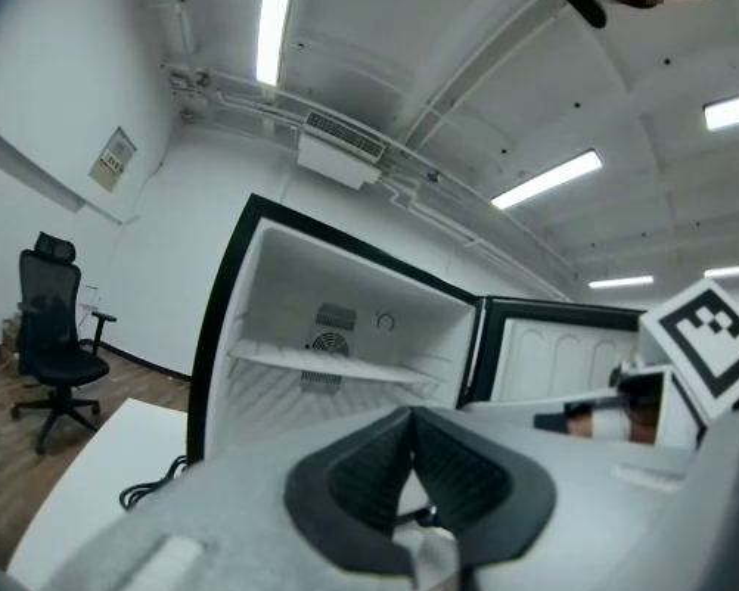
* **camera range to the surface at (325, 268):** 37.3 cm.
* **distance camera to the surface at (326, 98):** 223.4 cm.
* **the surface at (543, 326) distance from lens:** 30.2 cm.
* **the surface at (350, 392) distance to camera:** 50.4 cm.
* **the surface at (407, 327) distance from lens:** 54.9 cm.
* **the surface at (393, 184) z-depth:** 276.5 cm.
